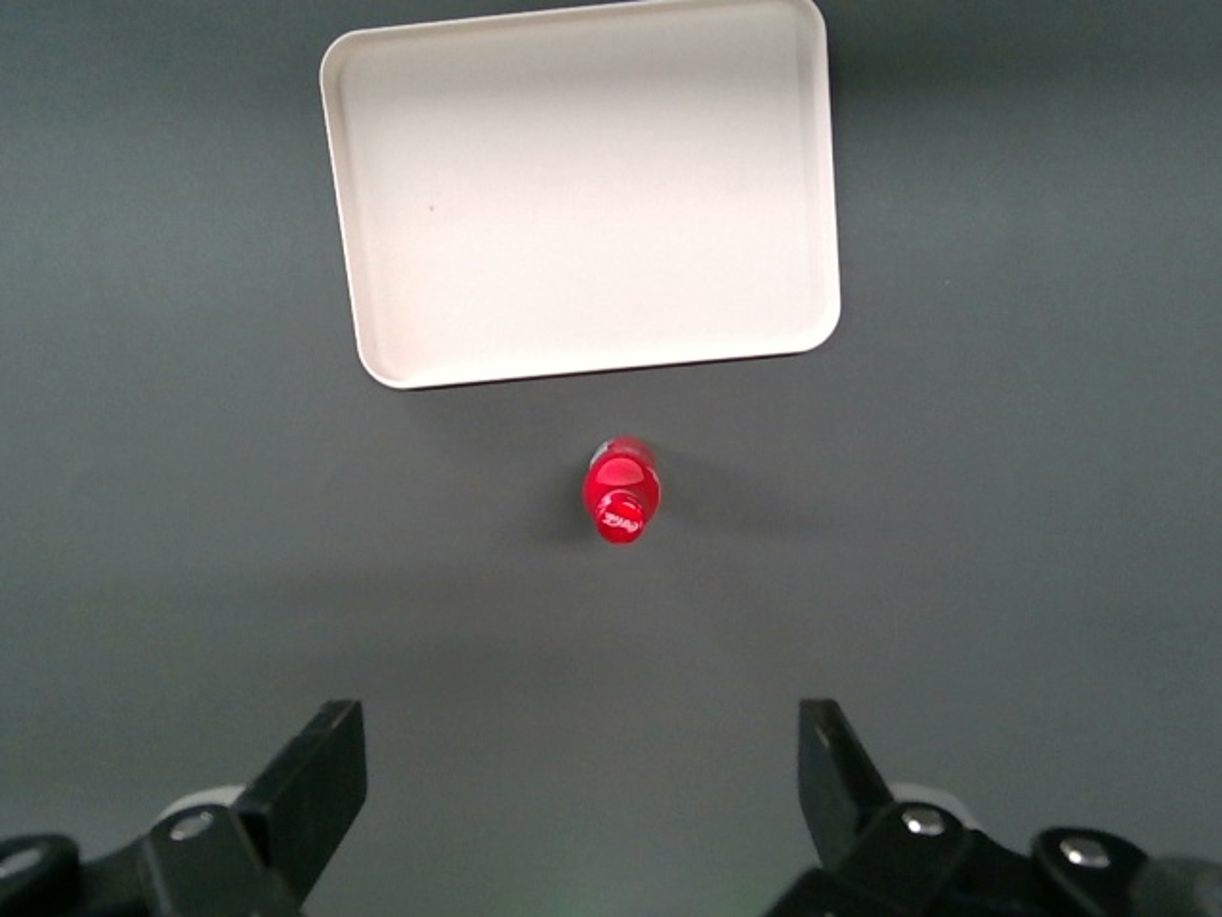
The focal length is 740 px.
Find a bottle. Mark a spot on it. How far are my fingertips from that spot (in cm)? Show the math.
Where the fingertips would meet: pixel (573, 712), depth ≈ 15.5 cm
Bottle: pixel (621, 491), depth ≈ 45.8 cm
Forward = object depth - fingertip depth = 45.8 - 15.5 = 30.3 cm
Right of the fingertips ≈ 1.1 cm
Down from the fingertips ≈ -3.3 cm
Distance = sqrt(forward^2 + right^2 + down^2) = sqrt(30.3^2 + 1.1^2 + (-3.3)^2) = 30.5 cm
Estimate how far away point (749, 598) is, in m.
0.607
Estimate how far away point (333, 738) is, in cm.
12.8
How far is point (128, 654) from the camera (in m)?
0.617
